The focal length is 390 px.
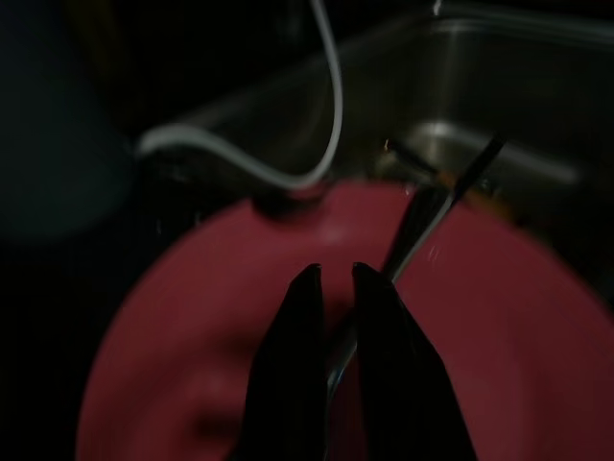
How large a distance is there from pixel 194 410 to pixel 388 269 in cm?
11.2

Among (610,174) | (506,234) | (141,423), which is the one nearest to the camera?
(141,423)

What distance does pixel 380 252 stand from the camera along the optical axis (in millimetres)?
217

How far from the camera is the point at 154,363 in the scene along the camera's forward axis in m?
0.177

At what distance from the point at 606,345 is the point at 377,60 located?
1.641 ft

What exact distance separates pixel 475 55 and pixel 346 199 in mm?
498

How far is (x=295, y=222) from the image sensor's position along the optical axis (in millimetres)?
229

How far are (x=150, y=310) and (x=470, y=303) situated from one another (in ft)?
0.517

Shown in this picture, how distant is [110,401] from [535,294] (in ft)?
0.640

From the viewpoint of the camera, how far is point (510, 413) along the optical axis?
0.155 metres

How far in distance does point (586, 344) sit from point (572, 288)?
0.086 feet

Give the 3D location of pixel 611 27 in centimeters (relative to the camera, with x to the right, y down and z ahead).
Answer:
(40.2, -26.7, 49.9)

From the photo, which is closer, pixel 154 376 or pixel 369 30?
pixel 154 376

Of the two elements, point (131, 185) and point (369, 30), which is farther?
point (369, 30)

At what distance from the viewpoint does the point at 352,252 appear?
0.724 feet

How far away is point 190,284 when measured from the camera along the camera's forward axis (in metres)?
0.202

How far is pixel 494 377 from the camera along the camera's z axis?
0.165m

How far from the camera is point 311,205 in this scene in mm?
233

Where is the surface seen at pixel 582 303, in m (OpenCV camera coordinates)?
(0.124, 0.032, 0.169)

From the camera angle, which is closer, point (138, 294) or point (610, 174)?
point (138, 294)

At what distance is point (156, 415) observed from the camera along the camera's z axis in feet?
0.541

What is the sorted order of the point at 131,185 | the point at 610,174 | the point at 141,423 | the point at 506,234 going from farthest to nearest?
the point at 610,174
the point at 131,185
the point at 506,234
the point at 141,423

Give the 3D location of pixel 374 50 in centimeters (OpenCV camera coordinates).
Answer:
(10.0, -26.0, 54.8)
